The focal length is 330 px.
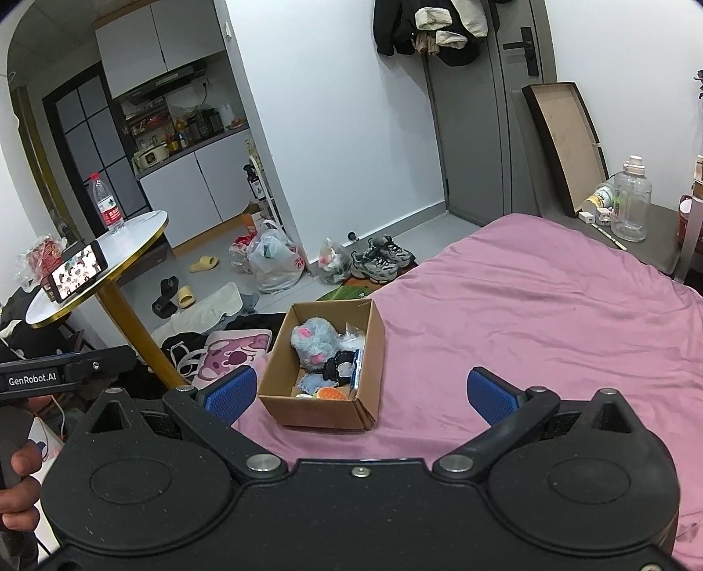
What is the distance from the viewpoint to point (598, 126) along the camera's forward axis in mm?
837

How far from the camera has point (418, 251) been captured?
166.0 centimetres

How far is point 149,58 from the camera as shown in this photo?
158.1 cm

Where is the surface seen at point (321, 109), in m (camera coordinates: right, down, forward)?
(-0.186, -0.812, 1.307)

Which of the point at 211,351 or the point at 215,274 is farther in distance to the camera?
the point at 215,274

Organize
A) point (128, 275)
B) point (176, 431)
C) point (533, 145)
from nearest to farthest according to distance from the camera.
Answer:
point (176, 431) → point (533, 145) → point (128, 275)

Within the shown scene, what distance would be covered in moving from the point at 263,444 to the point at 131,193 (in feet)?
9.35

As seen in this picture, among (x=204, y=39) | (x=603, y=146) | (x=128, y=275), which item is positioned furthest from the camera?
(x=128, y=275)

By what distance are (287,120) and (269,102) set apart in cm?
12.0

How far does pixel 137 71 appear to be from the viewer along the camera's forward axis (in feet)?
5.19

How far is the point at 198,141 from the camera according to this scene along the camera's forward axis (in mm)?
2177

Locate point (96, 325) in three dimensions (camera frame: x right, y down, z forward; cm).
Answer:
(-129.8, 17.1, 120.5)

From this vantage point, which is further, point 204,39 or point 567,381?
point 204,39

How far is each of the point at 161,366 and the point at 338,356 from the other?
79.8 centimetres

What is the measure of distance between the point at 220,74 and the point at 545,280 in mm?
2891

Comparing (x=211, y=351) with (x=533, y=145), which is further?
(x=211, y=351)

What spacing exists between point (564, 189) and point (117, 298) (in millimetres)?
1375

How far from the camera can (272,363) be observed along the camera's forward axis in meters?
0.49

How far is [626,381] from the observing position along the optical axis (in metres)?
0.37

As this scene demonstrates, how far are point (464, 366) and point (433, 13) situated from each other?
1.25m

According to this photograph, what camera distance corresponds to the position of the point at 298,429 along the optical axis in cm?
47.9

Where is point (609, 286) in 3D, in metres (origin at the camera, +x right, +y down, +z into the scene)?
(0.496, -0.008, 0.526)

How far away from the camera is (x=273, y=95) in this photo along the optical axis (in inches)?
46.38
